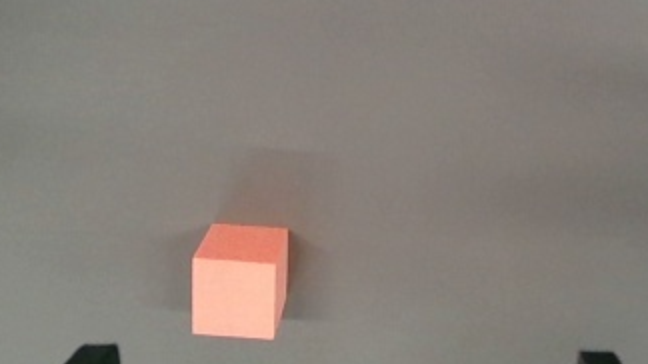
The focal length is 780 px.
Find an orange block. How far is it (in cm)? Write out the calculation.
Location: (239, 261)
Edges: (235, 337), (242, 227)
Size in the image = sqrt((242 - 235)^2 + (337 - 227)^2) = 110 px
Physical size: about 8.1 cm
Distance from the camera = focal length * physical size / size in the image = 780 * 8.1 / 110 = 57.4 cm
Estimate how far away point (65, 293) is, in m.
0.623
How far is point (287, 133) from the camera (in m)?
0.586
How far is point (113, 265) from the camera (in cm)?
61.6
